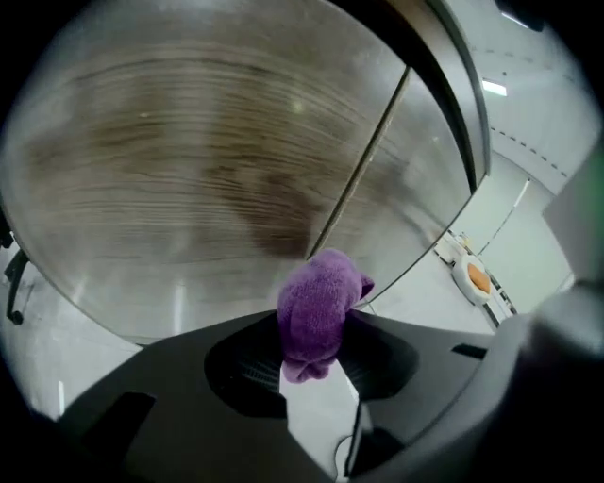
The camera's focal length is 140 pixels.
Given 0.14 m, is pixel (x=288, y=358) nearer the camera than that? Answer in JSON.
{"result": true}
Next: pixel (x=382, y=304) or pixel (x=324, y=329), which is closer to the camera? Answer in JSON.
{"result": "pixel (x=324, y=329)"}
Pixel (x=297, y=348) is less than 0.1 m from camera, true? Answer in JSON.
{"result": true}
